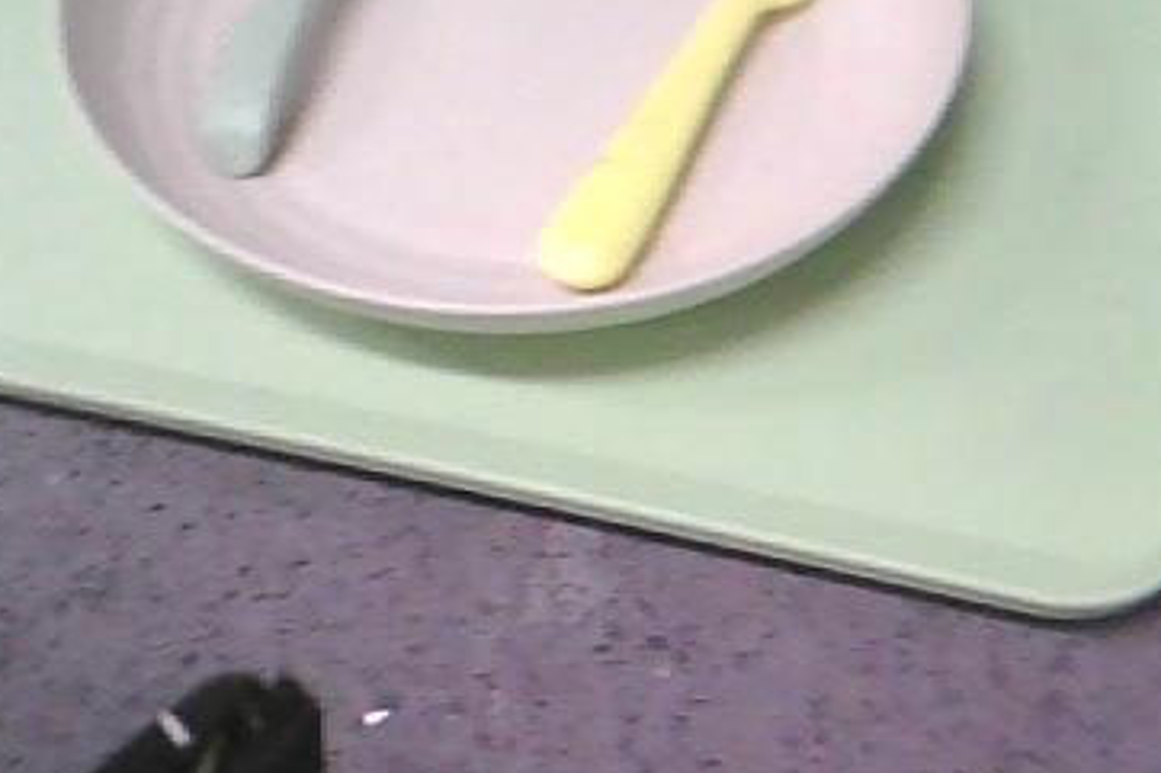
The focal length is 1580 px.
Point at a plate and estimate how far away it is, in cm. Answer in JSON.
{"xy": [508, 27], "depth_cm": 42.3}
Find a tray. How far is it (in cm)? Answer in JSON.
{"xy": [963, 405], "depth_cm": 35.3}
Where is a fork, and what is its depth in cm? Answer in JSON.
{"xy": [601, 229], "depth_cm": 37.0}
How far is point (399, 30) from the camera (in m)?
0.420
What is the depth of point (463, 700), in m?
0.310
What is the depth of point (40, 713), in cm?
30.6
